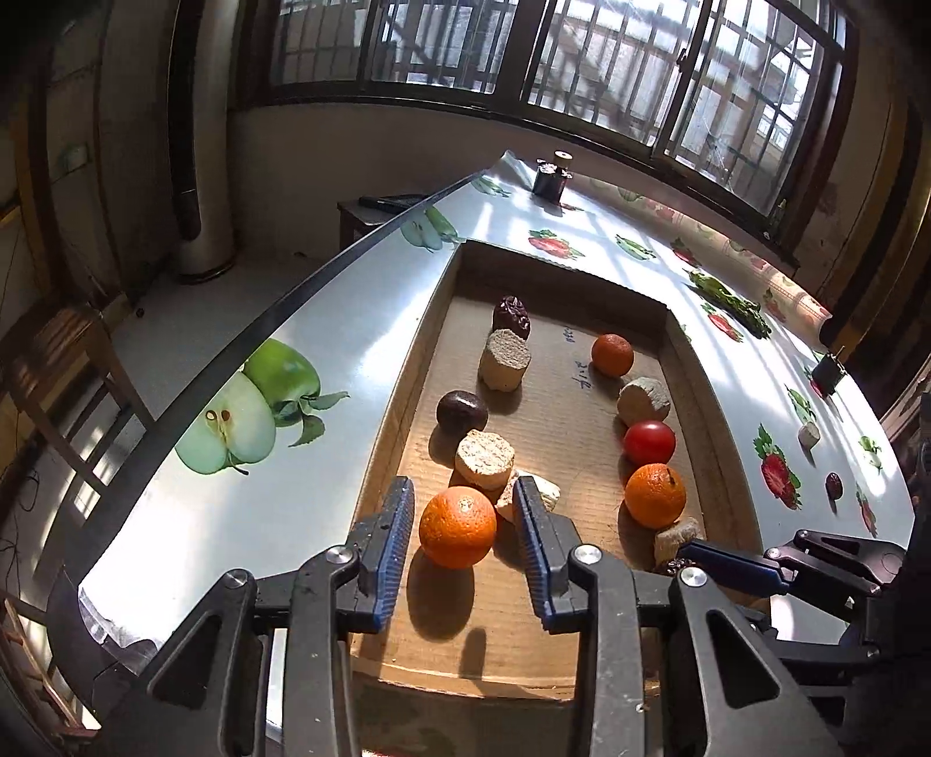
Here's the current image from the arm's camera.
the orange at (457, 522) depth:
12 centimeters
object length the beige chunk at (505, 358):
4 centimeters
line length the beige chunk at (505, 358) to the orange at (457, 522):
11 centimeters
